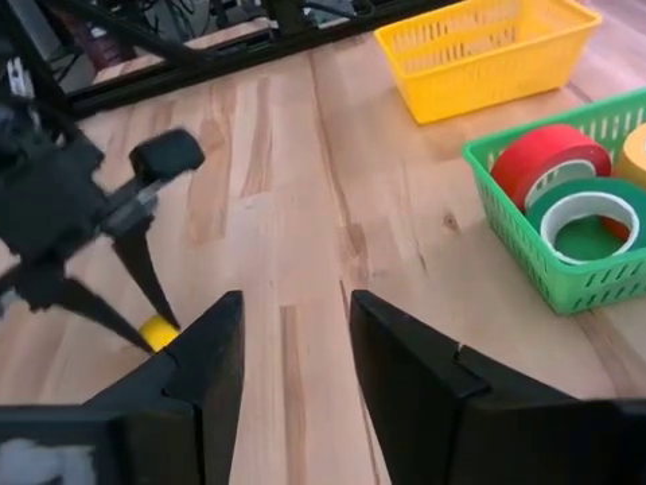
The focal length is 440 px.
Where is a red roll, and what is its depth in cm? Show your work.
Pixel: (553, 156)
Endpoints: (535, 130), (558, 183)
Apparent size = sqrt((558 - 535)**2 + (183 - 130)**2) = 58 px
Real size ~ 3.3 cm
Depth = focal length * real size / apparent size = 440 * 3.3 / 58 = 25.0 cm
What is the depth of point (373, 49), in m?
0.528
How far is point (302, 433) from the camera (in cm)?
23.8
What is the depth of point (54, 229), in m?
0.231
